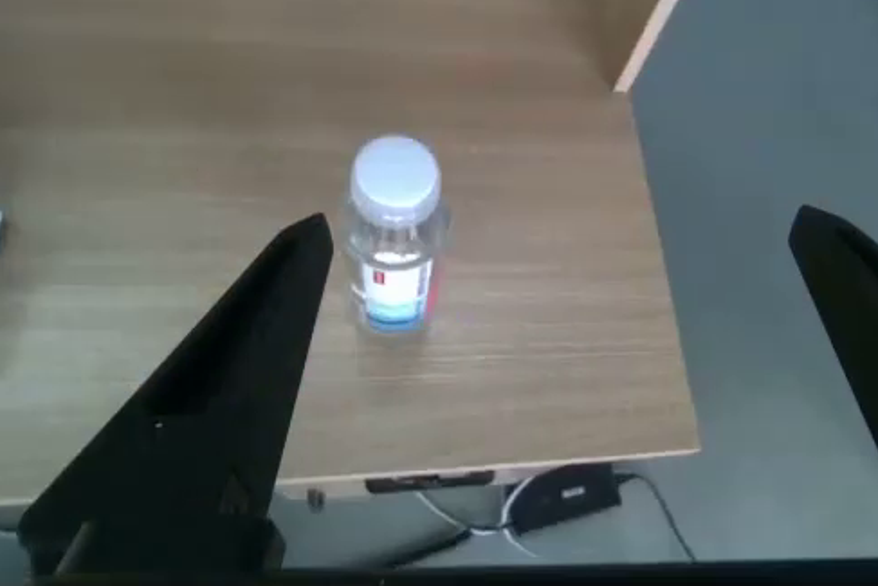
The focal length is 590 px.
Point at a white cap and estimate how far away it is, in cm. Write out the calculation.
Position in the image: (395, 177)
Edges: (394, 136), (394, 226)
Apparent size = 226 - 136 = 90 px
Real size ≈ 4.7 cm
Depth = focal length * real size / apparent size = 590 * 4.7 / 90 = 30.8 cm
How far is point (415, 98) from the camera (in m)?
0.519
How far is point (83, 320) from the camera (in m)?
0.396
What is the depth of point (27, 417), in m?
0.368
